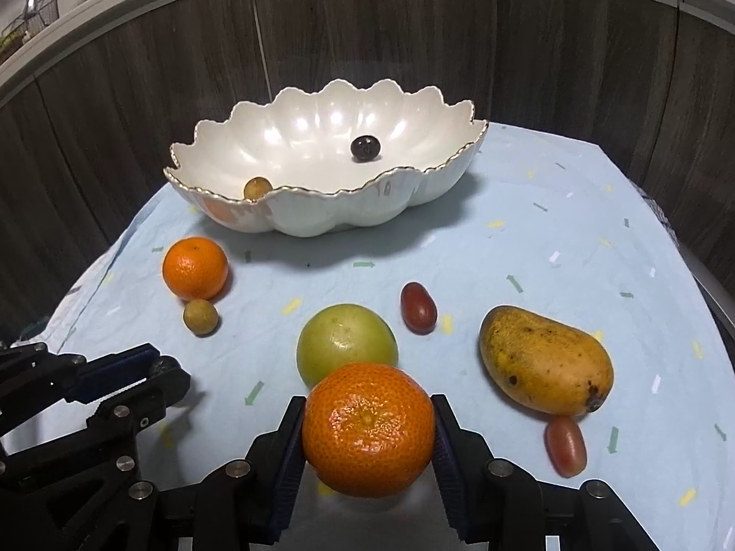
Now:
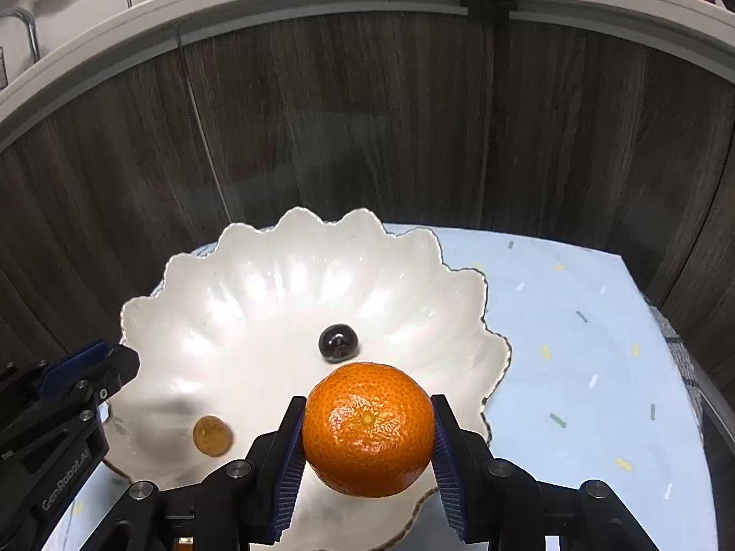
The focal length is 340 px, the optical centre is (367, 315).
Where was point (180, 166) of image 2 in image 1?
[240, 64]
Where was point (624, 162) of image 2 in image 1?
[598, 74]
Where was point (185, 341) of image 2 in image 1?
[241, 154]
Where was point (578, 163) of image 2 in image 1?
[564, 81]
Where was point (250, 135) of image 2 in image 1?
[299, 46]
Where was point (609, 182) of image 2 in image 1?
[588, 92]
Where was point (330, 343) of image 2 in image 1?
[360, 144]
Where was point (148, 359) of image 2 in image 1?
[211, 156]
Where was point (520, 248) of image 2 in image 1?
[513, 128]
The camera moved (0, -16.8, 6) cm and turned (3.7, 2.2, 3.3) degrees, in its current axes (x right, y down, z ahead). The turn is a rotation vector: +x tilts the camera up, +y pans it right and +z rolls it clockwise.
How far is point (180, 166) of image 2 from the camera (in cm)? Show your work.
In image 1: (240, 64)
Lens distortion: too large to triangulate
Depth by eye ≈ 35.6 cm
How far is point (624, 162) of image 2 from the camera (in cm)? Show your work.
In image 1: (598, 74)
Lens distortion: too large to triangulate
Depth by eye ≈ 28.5 cm
